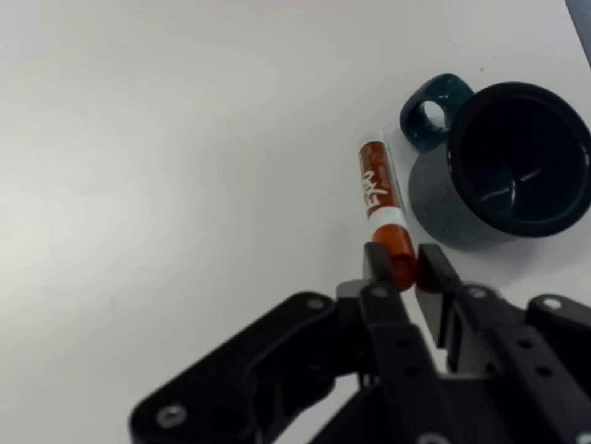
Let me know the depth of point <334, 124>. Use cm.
37.2
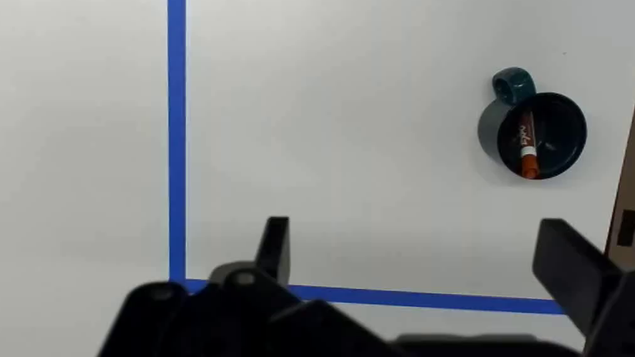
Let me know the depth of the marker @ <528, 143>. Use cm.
55.0
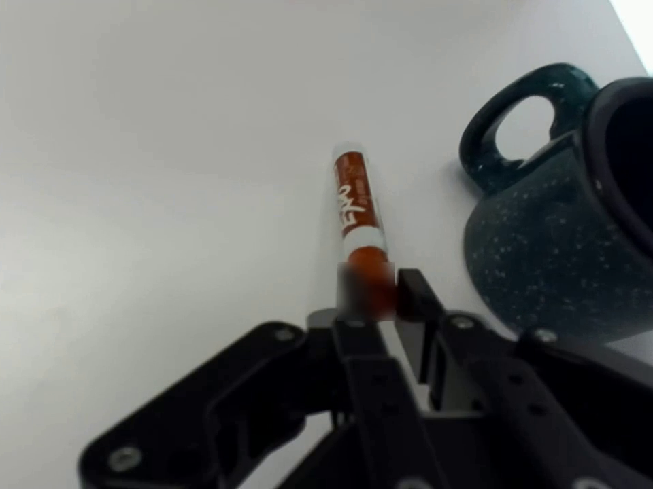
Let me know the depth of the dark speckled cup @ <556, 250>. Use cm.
21.7
